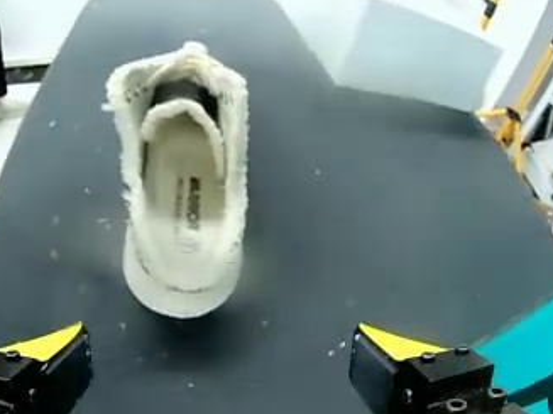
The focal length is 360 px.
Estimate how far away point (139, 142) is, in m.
0.224
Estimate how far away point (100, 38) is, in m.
0.459
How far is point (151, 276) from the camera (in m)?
0.211
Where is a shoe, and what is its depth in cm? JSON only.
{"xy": [181, 186], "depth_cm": 26.6}
